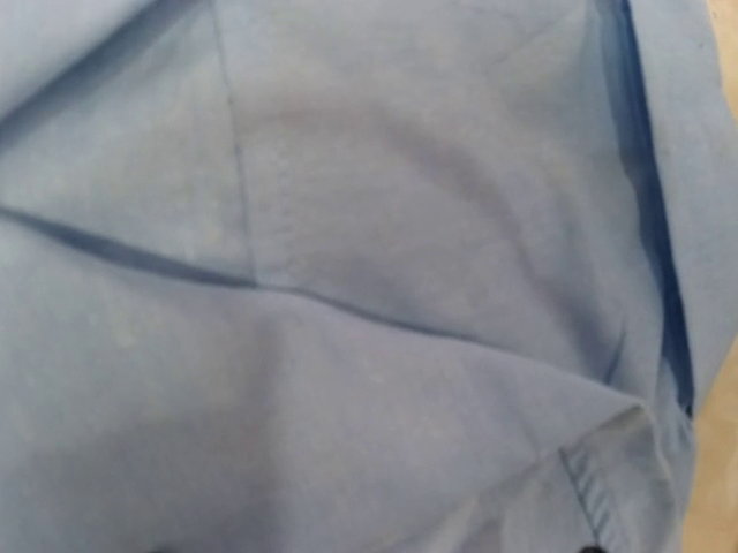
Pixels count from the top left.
Estimate the distance that separates the surface at (x=60, y=218) and the surface at (x=334, y=363). Answer: It's about 5.1 cm.
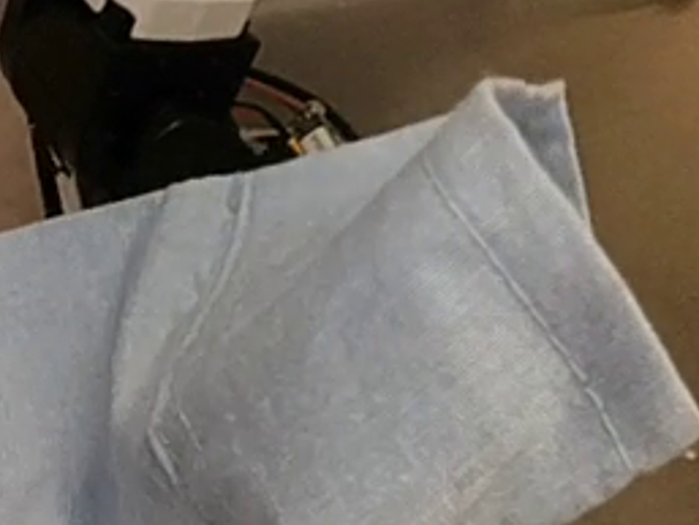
Estimate the distance that separates the surface at (x=670, y=58) and the surface at (x=469, y=433). Answer: It's about 50.9 cm.
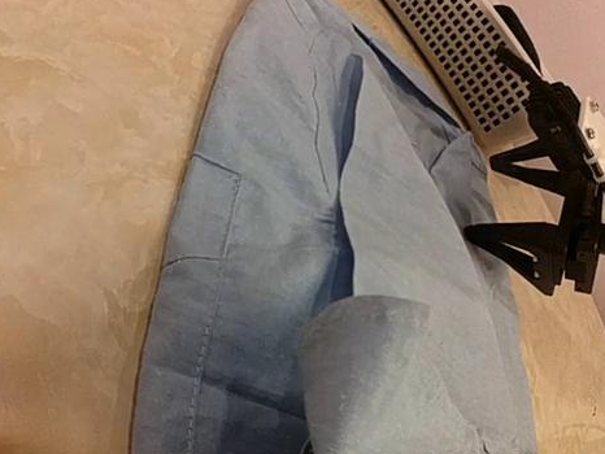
Estimate the distance that separates the surface at (x=283, y=108) and the surface at (x=355, y=186). Answer: It's about 5.3 cm.
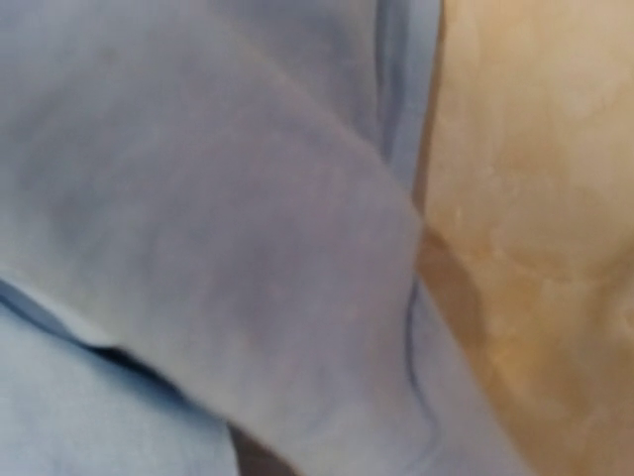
Estimate the distance that separates the surface at (x=483, y=37) and the surface at (x=558, y=66). Answer: It's about 2.3 cm.
